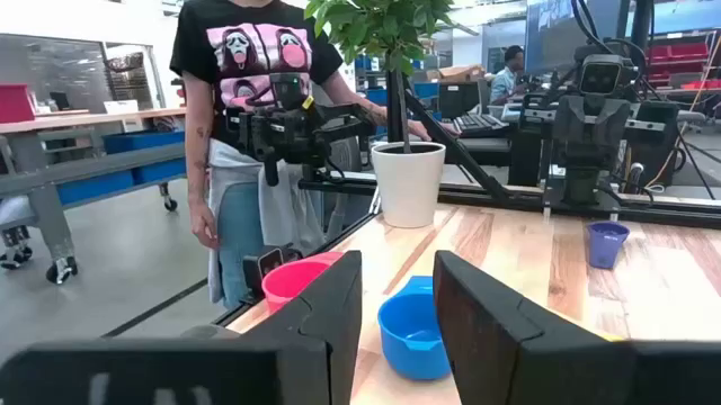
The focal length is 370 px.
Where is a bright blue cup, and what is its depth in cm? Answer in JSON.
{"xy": [414, 350], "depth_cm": 30.0}
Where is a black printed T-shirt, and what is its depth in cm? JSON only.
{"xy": [241, 44], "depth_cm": 85.6}
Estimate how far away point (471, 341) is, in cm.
7.7
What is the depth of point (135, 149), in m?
2.693
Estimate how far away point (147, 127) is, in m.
2.974
